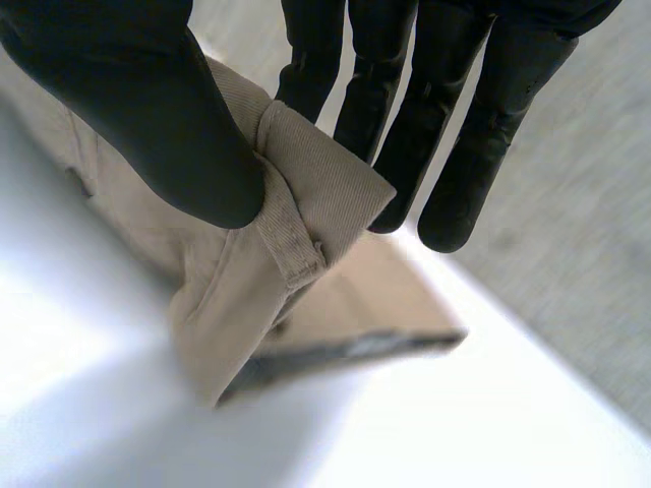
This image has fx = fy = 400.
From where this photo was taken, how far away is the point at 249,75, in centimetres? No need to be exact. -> About 74 cm.
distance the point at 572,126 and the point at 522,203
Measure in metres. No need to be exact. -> It comes to 0.11 m.
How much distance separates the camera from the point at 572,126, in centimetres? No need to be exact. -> Around 49 cm.
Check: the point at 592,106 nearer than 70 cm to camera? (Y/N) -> Y
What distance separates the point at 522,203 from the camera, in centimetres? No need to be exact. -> Looks like 52 cm.
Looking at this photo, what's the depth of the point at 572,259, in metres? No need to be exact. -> Looks like 0.50 m.
